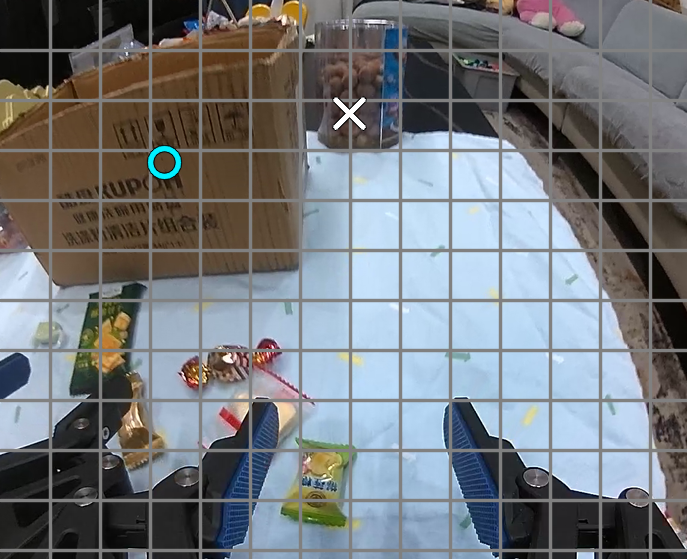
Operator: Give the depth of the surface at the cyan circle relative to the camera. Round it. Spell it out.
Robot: Nineteen centimetres
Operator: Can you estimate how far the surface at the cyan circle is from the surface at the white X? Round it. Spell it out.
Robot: Twenty-two centimetres
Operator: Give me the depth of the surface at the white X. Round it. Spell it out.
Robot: Thirty-six centimetres
